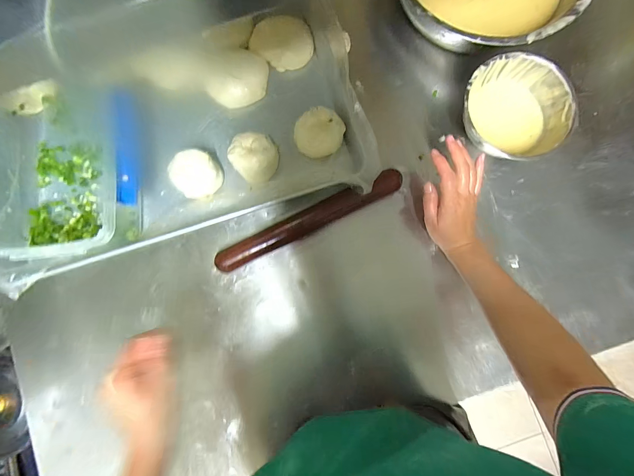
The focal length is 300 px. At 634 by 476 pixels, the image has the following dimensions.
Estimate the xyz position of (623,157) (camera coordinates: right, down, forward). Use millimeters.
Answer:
(517, -136, 500)

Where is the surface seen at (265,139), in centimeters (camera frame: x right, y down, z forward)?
(-8.1, -15.4, 46.3)

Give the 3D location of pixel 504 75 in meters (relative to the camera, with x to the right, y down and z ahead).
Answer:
(0.306, -0.266, 0.485)

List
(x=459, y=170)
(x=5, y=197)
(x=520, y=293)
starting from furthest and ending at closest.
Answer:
(x=5, y=197) > (x=459, y=170) > (x=520, y=293)

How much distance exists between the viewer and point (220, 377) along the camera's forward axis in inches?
18.78

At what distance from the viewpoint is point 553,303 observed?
482 millimetres

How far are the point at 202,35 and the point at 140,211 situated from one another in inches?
12.17

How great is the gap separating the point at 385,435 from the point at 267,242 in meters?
0.31

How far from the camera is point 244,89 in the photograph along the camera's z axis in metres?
0.49

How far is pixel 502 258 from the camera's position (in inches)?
19.46

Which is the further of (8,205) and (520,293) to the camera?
(8,205)

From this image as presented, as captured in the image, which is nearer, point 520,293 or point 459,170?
point 520,293

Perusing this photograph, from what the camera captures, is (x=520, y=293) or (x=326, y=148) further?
(x=326, y=148)

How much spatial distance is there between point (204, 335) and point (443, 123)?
0.54 meters

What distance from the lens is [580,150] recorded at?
50.6 cm

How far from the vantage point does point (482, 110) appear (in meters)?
0.51

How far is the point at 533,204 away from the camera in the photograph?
50.4cm

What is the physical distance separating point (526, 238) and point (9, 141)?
856 mm

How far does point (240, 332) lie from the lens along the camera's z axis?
0.49 metres

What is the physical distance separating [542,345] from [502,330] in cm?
4.3

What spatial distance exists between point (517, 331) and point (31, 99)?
824mm

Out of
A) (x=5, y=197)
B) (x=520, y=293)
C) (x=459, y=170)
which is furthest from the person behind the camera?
(x=5, y=197)

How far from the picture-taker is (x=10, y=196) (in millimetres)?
465
